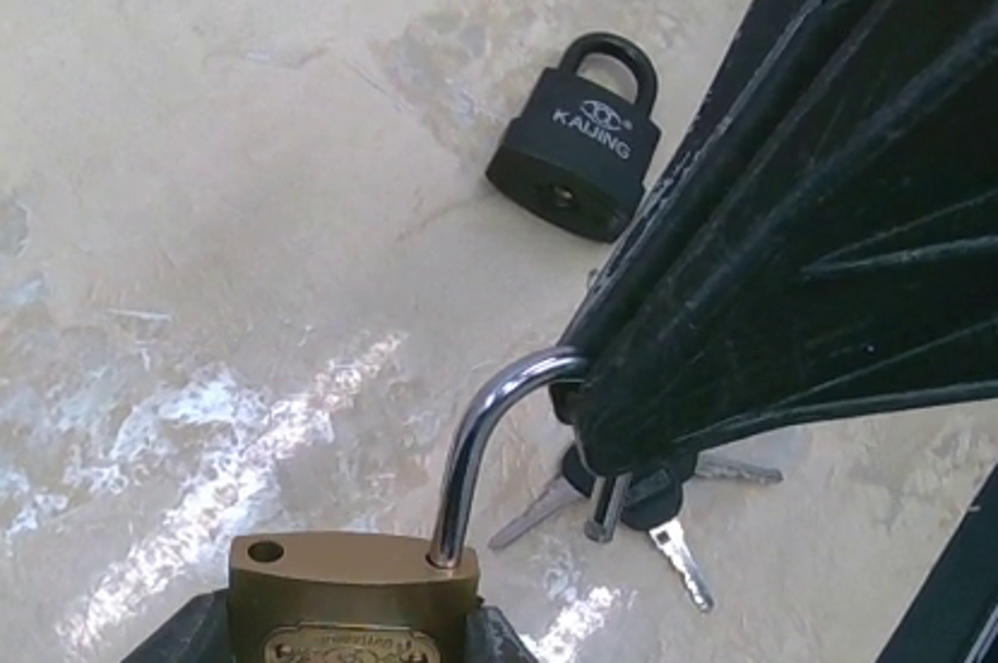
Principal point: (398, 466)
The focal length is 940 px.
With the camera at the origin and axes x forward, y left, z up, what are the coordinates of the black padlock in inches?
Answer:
(13.3, -2.5, 4.4)
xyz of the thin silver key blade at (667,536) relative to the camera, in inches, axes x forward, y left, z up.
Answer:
(13.3, -3.8, -1.0)
